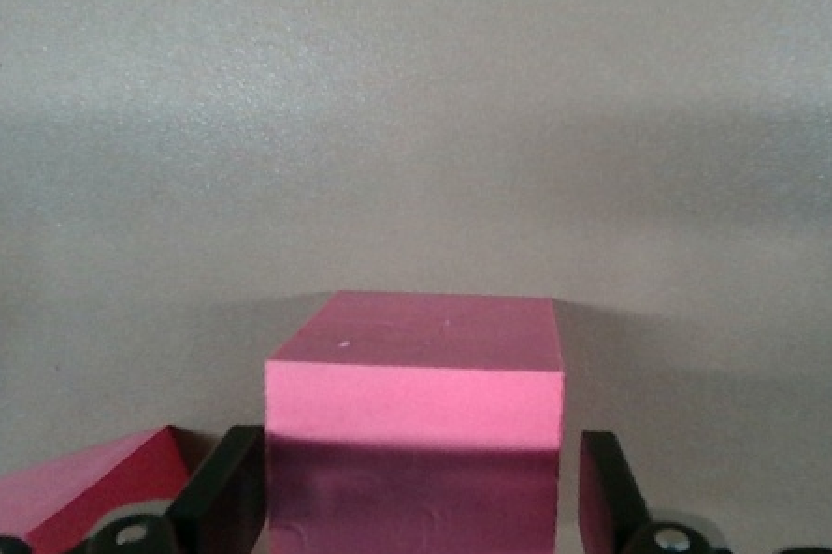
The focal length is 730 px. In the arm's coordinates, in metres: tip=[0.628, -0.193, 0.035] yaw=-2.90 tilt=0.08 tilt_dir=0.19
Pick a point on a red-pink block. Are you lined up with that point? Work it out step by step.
Red-pink block: pixel (416, 472)
Spot straight below the gripper: (422, 482)
Offset right in the picture ≈ 0.002 m
Offset up in the picture ≈ 0.011 m
Picture right, in the arm's axes = (cos(yaw), sin(yaw)) = (cos(-2.90), sin(-2.90)) = (-0.971, -0.239)
Picture up, in the arm's axes = (-sin(yaw), cos(yaw)) = (0.239, -0.971)
Move = offset right × picture right + offset up × picture up = 0.002 × (-0.971, -0.239) + 0.011 × (0.239, -0.971) = (0.001, -0.011) m
Target = tip + move = (0.628, -0.193) + (0.001, -0.011) = (0.629, -0.204) m
Distance to move = √(0.001² + (-0.011)²) = 0.011 m
Lined up (within 0.02 m)? 0.011 < 0.02, so yes
